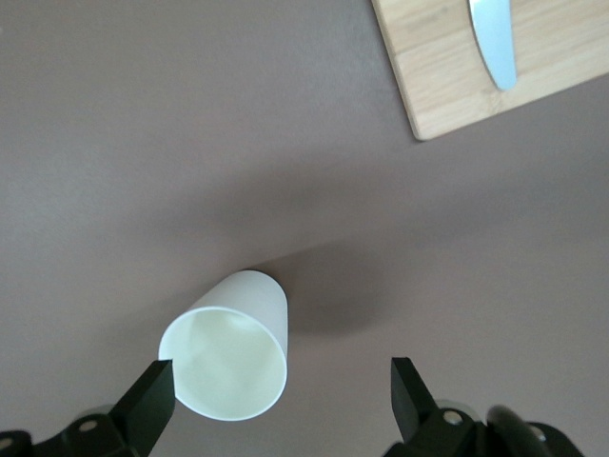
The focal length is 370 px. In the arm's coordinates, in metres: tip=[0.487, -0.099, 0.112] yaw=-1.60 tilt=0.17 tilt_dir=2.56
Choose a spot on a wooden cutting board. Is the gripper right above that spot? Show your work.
Wooden cutting board: pixel (534, 85)
Spot straight below the gripper: (304, 268)
Error right in the picture ≈ 0.142 m
Error up in the picture ≈ 0.125 m
Picture right, in the arm's axes = (cos(yaw), sin(yaw)) = (cos(-1.60), sin(-1.60)) = (-0.029, -1.000)
Picture up, in the arm's axes = (-sin(yaw), cos(yaw)) = (1.000, -0.029)
Move = error right × picture right + error up × picture up = 0.142 × (-0.029, -1.000) + 0.125 × (1.000, -0.029) = (0.121, -0.146) m
Target = tip + move = (0.487, -0.099) + (0.121, -0.146) = (0.608, -0.245) m
Length of the move = √(0.121² + (-0.146)²) = 0.190 m
Lined up (within 0.02 m)? 0.190 ≥ 0.02, so no
